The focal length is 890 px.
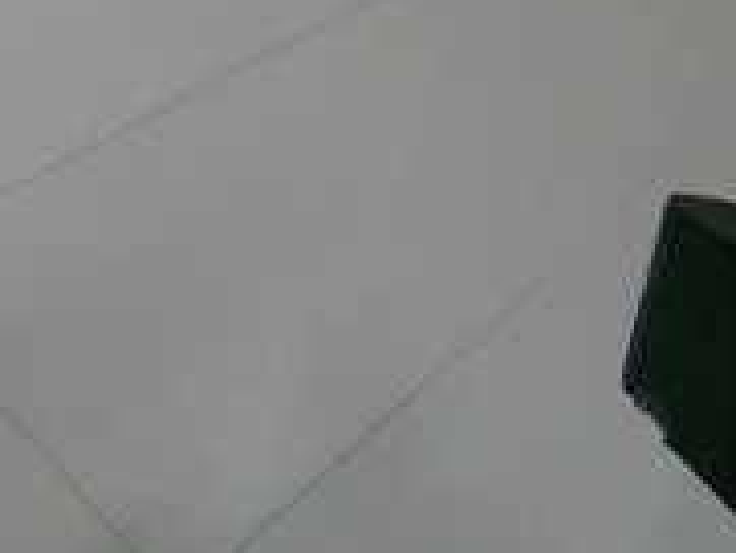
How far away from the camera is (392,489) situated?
0.154m

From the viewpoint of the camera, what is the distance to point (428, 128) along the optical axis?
0.223m

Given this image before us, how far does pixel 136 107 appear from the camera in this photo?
0.207 metres

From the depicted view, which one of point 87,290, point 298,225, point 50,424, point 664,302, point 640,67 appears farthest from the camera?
point 640,67

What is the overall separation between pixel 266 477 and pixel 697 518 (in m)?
0.075

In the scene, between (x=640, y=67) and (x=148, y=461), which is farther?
(x=640, y=67)

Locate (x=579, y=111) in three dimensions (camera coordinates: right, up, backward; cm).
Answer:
(5.1, 4.1, -24.0)

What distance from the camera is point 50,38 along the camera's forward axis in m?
0.219

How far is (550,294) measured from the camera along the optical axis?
7.62 inches

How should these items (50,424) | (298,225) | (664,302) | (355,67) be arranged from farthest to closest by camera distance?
(355,67), (298,225), (50,424), (664,302)

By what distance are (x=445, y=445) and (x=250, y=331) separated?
42 mm

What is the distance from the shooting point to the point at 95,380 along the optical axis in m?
0.154

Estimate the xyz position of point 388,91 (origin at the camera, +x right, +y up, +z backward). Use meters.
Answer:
(0.004, 0.046, -0.230)

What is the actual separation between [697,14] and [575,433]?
163 millimetres

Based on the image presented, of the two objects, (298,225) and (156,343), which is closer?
(156,343)

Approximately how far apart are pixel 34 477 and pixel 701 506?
4.54 inches

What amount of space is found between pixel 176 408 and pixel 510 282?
0.252 feet

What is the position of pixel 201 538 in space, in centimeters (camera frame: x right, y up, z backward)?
(-2.7, -4.3, -13.9)

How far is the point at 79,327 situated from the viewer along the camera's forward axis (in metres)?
0.161

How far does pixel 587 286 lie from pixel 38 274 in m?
0.114

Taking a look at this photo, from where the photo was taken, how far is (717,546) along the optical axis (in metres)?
0.162

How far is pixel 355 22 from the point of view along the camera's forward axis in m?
0.249

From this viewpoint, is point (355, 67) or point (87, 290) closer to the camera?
point (87, 290)
